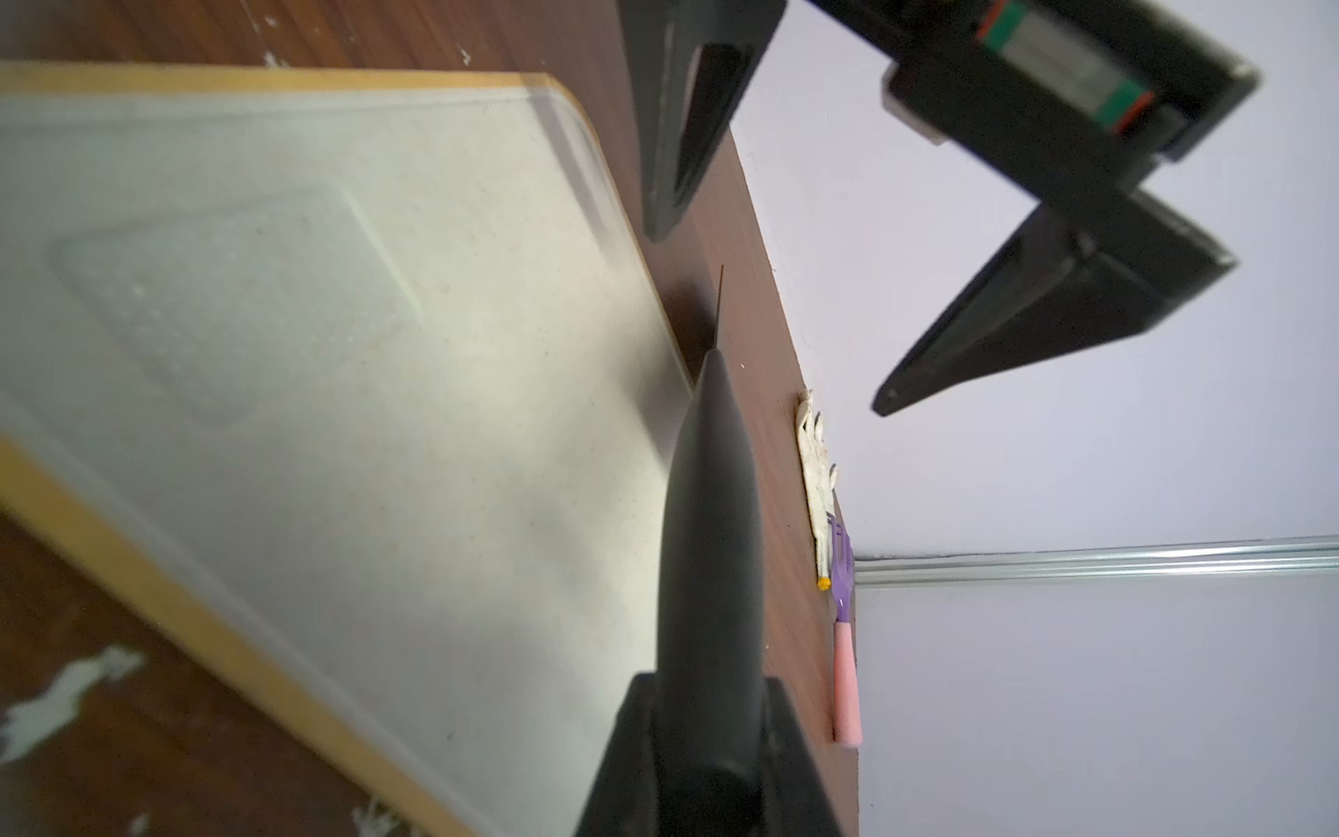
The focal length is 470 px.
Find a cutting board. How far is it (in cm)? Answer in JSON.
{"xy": [346, 381], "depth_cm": 10.5}
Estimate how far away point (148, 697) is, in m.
0.07
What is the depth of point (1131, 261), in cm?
9.1
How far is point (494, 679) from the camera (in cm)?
13.0
